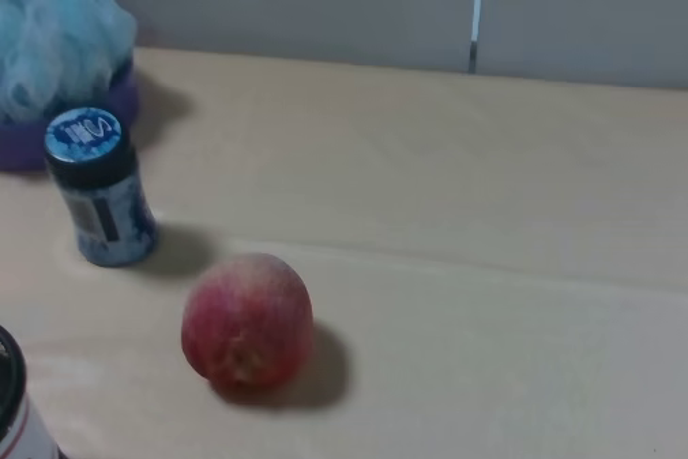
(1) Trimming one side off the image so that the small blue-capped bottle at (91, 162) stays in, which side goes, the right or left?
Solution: right
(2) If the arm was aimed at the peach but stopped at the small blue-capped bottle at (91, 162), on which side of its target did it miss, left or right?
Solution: left
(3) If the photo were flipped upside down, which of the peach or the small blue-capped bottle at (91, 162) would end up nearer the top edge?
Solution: the peach
